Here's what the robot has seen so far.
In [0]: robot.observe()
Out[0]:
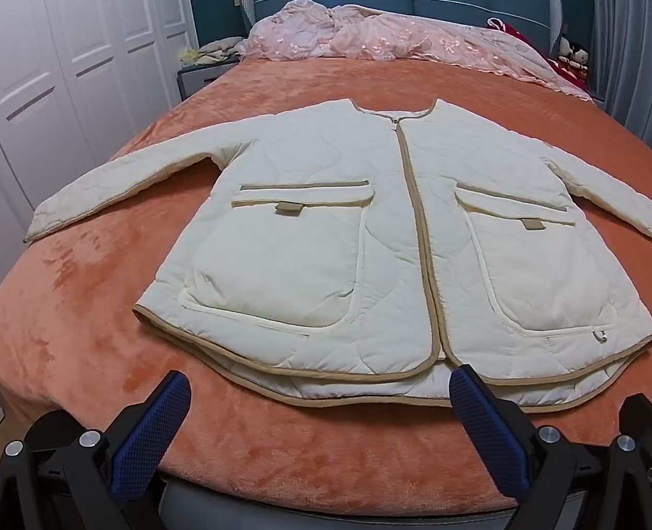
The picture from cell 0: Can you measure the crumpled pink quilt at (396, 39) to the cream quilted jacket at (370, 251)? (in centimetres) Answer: 131.7
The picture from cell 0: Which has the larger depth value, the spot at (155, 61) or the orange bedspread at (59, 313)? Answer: spot at (155, 61)
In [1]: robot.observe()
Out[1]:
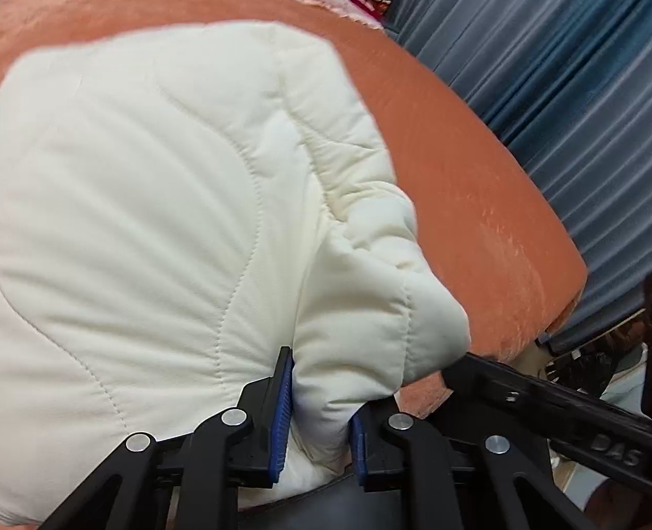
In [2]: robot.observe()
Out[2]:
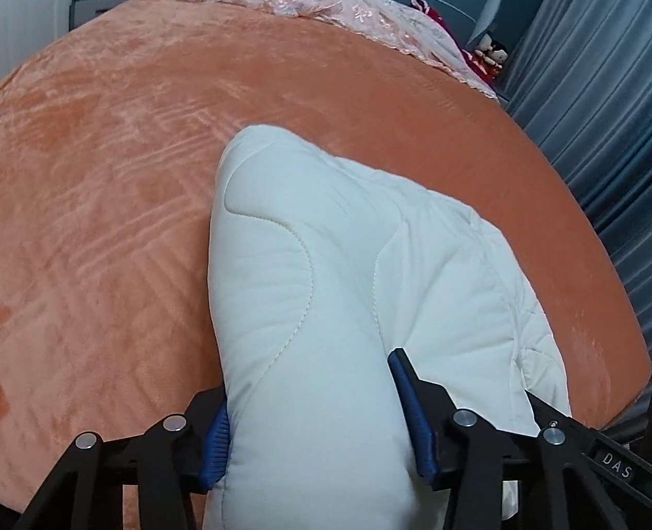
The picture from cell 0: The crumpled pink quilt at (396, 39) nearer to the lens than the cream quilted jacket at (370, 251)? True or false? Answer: False.
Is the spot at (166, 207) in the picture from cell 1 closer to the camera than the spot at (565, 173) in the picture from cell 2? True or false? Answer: True.
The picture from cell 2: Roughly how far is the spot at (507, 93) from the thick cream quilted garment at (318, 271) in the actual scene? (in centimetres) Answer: 236.8
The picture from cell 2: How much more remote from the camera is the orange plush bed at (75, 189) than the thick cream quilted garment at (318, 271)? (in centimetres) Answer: 13.1
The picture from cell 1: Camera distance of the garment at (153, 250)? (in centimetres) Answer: 11.4
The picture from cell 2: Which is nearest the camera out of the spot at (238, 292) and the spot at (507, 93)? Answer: spot at (238, 292)
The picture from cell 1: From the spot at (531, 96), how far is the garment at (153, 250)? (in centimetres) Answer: 160.4
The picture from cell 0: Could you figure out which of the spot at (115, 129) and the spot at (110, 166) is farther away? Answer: spot at (115, 129)
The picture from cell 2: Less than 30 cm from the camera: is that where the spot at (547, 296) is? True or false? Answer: False.
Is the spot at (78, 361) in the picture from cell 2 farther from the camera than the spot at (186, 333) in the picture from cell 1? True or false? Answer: True.
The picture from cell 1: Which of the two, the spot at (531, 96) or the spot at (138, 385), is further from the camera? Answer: spot at (531, 96)
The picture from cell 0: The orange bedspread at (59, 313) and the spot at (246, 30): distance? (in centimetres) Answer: 188.8
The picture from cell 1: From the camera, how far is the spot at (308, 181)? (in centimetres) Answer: 13.8
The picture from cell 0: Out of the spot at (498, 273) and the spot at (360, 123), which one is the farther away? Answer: spot at (360, 123)
